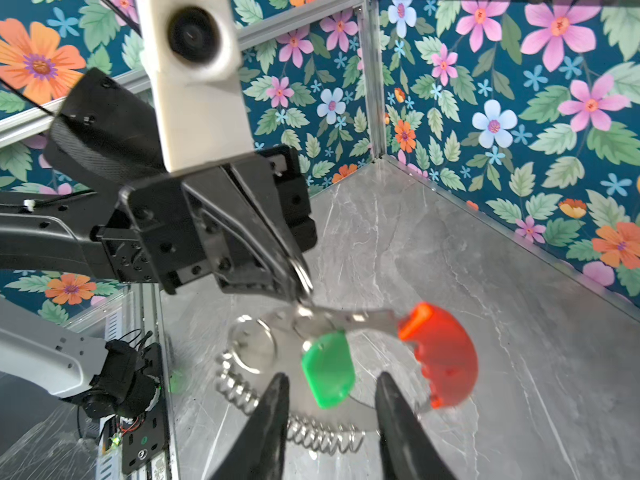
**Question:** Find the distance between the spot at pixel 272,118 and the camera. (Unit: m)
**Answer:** 0.68 metres

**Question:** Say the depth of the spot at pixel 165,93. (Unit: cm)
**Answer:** 13 centimetres

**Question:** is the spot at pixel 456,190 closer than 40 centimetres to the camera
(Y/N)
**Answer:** N

